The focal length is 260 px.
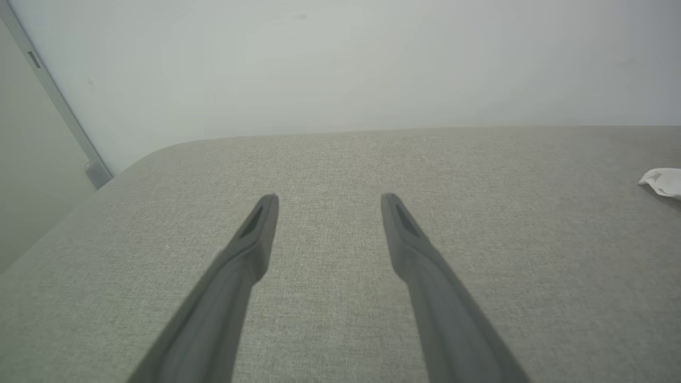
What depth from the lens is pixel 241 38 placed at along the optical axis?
50.1 cm

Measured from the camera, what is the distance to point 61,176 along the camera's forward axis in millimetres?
597

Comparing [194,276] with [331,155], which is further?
[331,155]

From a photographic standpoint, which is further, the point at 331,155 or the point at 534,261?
the point at 331,155

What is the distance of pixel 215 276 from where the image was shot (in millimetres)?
68

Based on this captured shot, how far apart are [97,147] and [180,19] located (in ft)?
1.480

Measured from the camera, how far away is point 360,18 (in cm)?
47.0

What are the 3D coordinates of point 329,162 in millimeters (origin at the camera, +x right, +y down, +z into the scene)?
(-11, -28, 333)

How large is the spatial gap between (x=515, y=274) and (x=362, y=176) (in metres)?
0.169

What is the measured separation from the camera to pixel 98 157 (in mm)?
692

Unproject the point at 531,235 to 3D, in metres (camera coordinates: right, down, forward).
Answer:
(0.160, 0.042, 0.210)

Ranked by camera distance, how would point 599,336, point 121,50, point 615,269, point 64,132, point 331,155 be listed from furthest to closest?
point 64,132
point 121,50
point 331,155
point 615,269
point 599,336

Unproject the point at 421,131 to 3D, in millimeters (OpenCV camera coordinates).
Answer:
(131, -83, 409)

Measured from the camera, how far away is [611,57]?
1.550 feet

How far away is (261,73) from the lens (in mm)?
537

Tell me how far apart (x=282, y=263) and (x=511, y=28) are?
1.849ft

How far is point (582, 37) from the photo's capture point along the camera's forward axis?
1.501ft

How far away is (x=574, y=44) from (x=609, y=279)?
1.682ft

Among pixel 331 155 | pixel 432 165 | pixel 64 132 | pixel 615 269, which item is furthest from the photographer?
pixel 64 132

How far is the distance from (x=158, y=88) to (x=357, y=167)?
0.530 meters

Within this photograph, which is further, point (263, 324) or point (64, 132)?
point (64, 132)

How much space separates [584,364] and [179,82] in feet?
2.376

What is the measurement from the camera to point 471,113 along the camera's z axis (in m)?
0.556
